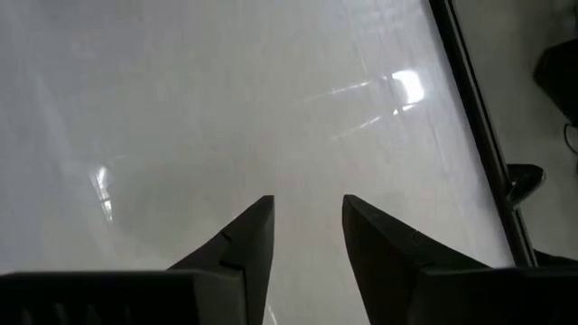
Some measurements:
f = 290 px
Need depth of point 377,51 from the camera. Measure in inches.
13.4
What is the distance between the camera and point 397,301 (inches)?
2.8
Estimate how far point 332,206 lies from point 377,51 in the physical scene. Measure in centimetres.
18.6
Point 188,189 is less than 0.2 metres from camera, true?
nope
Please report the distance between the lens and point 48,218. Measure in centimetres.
21.2
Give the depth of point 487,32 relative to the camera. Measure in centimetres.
173.8
